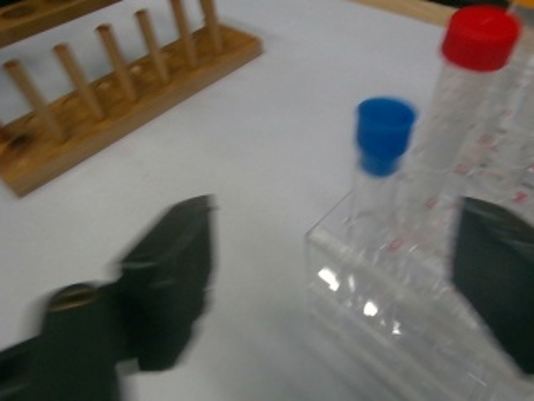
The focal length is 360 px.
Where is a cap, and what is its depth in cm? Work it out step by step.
Position in the image: (483, 29)
Endpoints: (448, 26), (511, 47)
Apparent span = √((511 − 448)² + (47 − 26)²) = 66 px
Actual span ≈ 1.9 cm
Distance = focal length × actual span ÷ apparent span = 360 × 1.9 ÷ 66 = 10.4 cm
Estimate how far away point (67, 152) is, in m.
0.253
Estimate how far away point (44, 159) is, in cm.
24.7
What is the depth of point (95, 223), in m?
0.228
